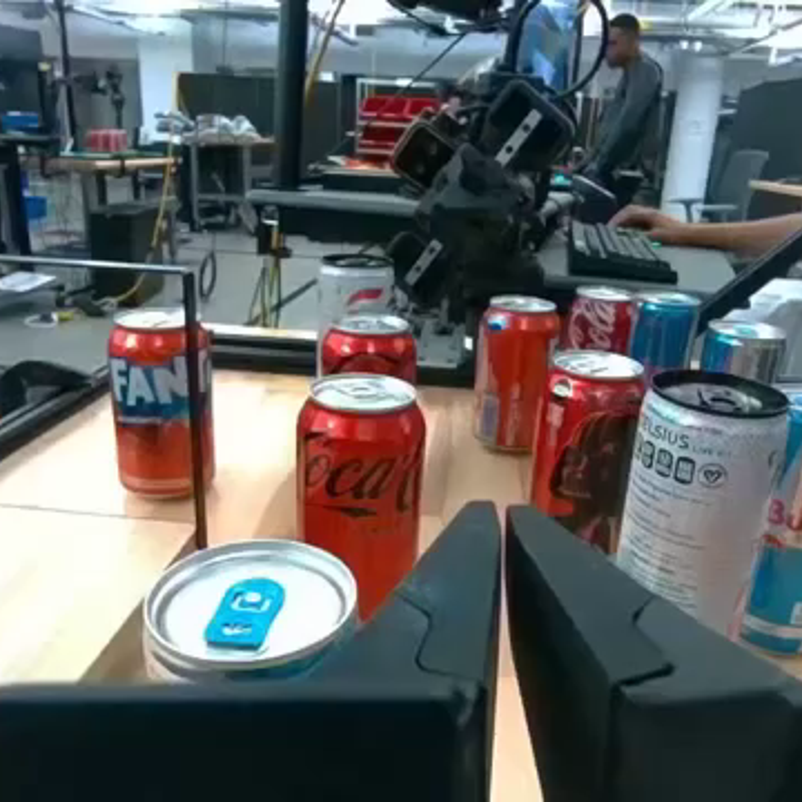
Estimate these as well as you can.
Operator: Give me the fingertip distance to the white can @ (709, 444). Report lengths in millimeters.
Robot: ~185 millimeters
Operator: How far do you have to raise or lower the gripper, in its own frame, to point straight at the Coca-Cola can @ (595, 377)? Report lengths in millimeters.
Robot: 69 millimeters down
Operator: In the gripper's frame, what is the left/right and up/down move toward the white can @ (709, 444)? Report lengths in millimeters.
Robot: 92 millimeters right, then 50 millimeters down
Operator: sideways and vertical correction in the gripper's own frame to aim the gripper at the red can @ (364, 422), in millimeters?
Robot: 45 millimeters left, then 66 millimeters down
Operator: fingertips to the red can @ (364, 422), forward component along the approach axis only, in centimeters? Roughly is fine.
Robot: ~22 centimeters
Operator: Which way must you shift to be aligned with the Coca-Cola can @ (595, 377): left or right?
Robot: right
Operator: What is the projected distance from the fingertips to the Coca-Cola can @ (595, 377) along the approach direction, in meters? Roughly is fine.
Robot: ~0.30 meters
